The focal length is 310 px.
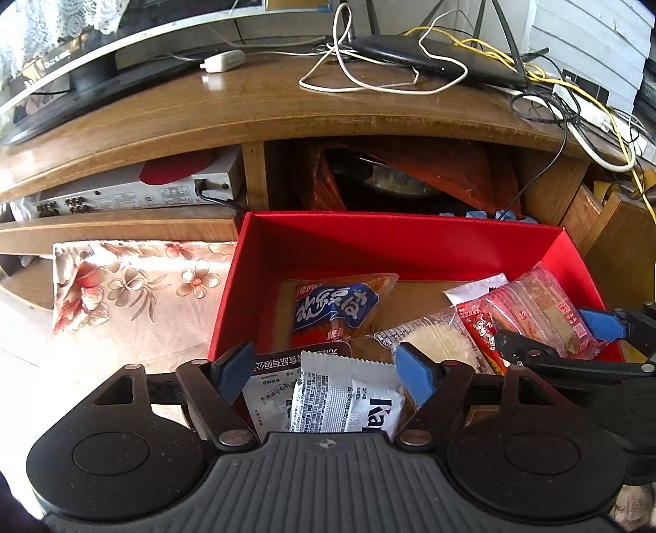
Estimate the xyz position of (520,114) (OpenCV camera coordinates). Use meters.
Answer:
(0.198, -0.166, 0.237)

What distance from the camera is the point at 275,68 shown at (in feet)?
1.013

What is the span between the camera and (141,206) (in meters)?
0.279

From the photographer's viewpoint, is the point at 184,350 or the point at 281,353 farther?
the point at 184,350

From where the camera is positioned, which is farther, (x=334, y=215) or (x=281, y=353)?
(x=334, y=215)

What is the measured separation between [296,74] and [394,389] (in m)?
0.319

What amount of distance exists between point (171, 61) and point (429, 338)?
1.708ft

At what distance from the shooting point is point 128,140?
19.2 centimetres

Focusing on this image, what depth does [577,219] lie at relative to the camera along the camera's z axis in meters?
0.332

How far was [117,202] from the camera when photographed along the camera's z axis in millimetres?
278

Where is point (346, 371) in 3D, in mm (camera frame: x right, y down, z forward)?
(10, 49, 153)

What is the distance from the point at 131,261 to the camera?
0.891 ft

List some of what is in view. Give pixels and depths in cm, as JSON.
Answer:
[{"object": "silver receiver", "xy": [135, 197], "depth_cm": 27.4}, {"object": "router", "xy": [478, 66], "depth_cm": 28.0}, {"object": "red box", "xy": [390, 242], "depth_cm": 23.8}, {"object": "white round cake", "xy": [434, 340], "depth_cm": 18.4}, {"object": "floral cloth", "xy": [131, 295], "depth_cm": 25.1}]

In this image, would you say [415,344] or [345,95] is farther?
[345,95]

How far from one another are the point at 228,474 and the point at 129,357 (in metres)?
0.221

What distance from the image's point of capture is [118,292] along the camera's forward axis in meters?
0.252

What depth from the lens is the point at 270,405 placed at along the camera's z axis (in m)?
0.164

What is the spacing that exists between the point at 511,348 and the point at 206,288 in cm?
24.2
